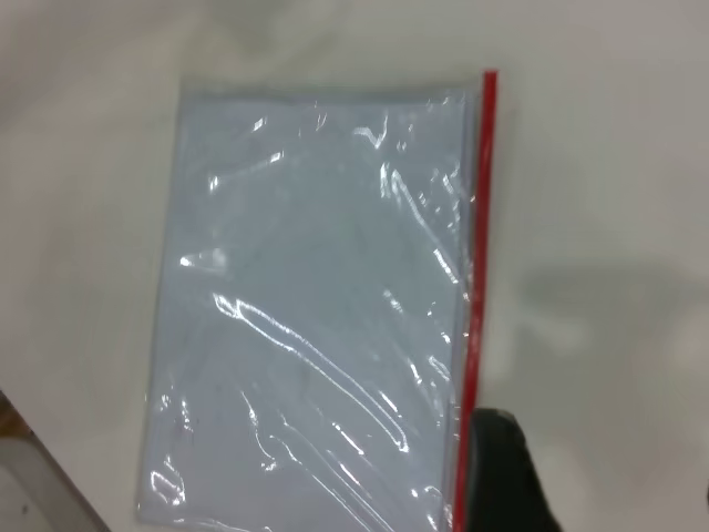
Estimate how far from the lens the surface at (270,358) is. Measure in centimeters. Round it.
It's about 47 centimeters away.
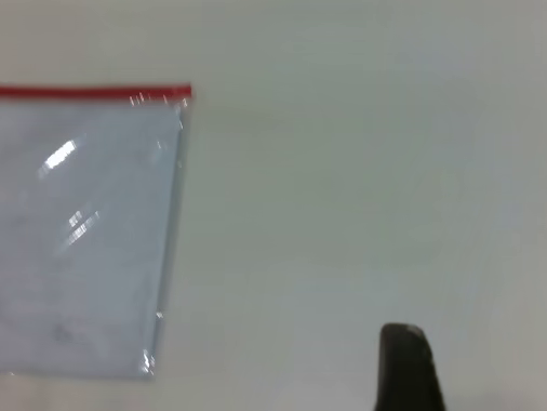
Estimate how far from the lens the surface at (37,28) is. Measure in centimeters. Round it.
It's about 59 centimeters away.
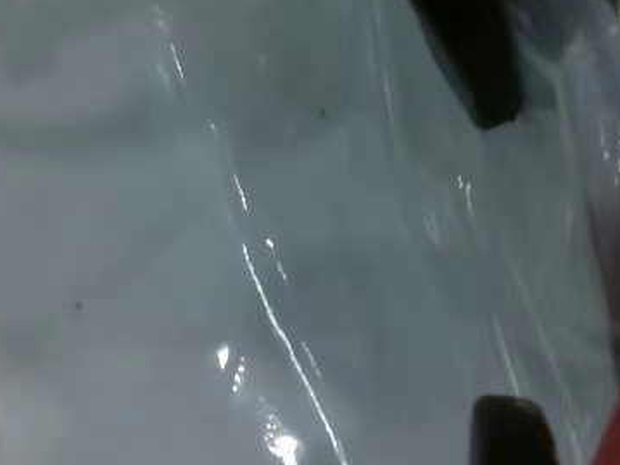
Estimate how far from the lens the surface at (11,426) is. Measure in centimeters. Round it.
It's about 23 centimeters away.
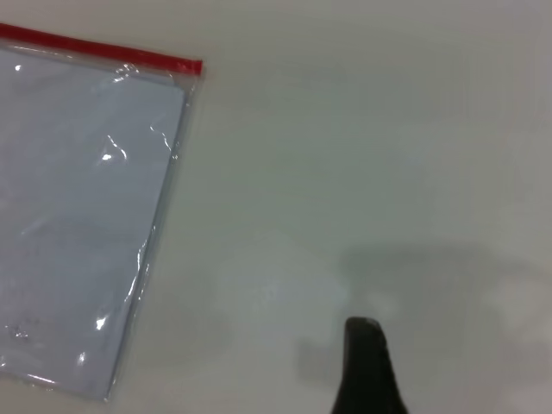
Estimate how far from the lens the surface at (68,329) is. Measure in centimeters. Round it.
It's about 35 centimeters away.
